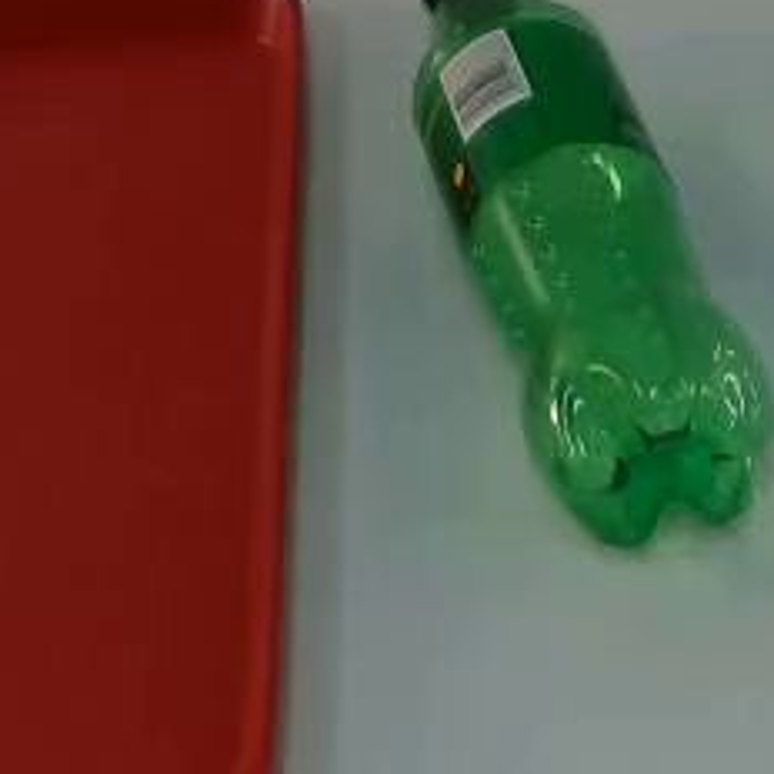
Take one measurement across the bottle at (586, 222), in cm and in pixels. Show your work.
Real span: about 5.7 cm
Edge pixels: (478, 275), (673, 181)
Apparent span = sqrt((673 - 478)^2 + (275 - 181)^2) = 216 px
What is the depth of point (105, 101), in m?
0.66
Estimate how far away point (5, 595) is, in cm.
51.9
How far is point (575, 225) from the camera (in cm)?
52.0
